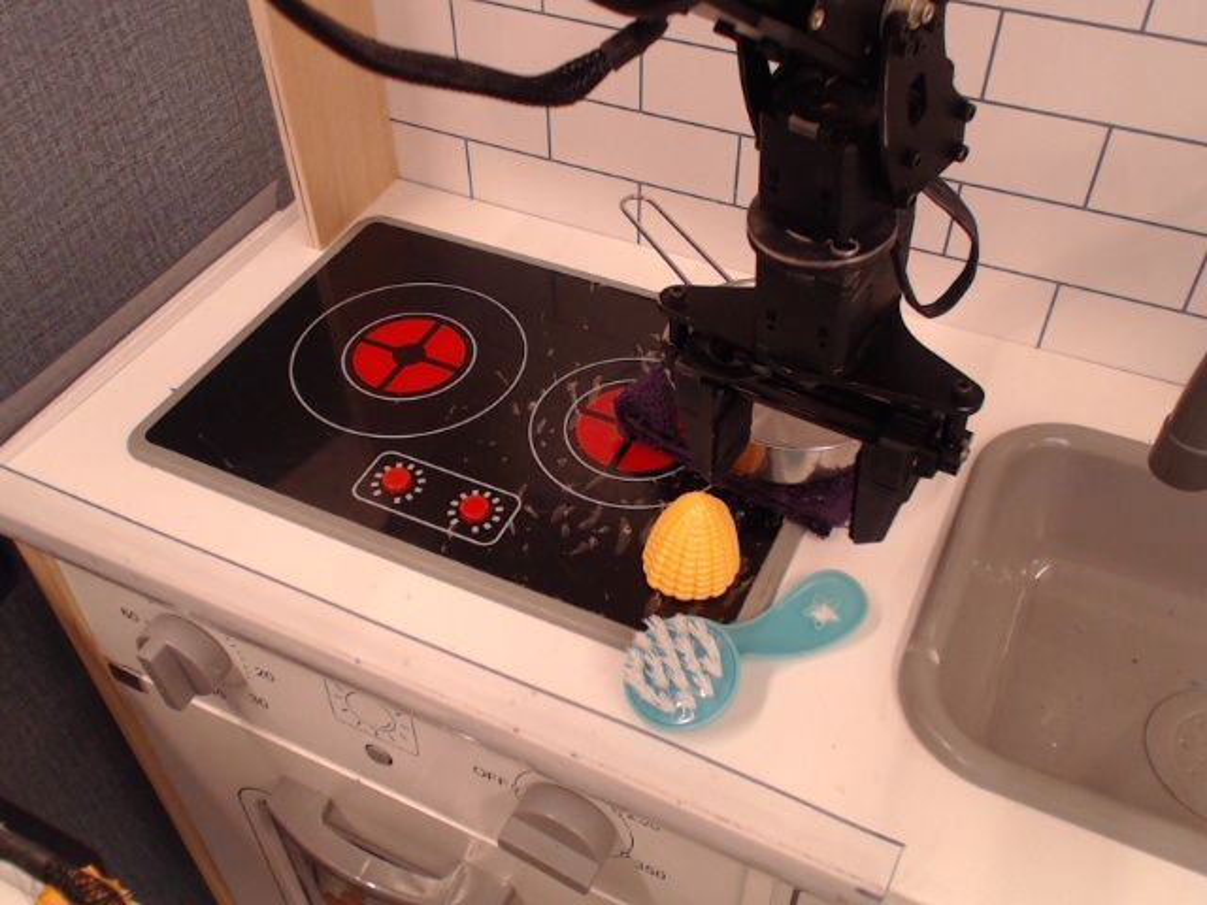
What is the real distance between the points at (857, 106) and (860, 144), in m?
0.01
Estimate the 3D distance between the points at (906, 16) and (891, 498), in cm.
14.5
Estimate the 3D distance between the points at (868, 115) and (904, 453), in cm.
9.9
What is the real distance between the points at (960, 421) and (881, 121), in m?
0.10
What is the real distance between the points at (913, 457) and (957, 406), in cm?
2.0
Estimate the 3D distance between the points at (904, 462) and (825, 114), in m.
0.10
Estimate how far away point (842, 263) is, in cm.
29.3
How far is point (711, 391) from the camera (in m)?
0.36
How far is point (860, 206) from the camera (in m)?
0.29
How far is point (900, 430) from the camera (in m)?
0.33
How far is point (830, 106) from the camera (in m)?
0.28
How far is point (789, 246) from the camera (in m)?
0.30
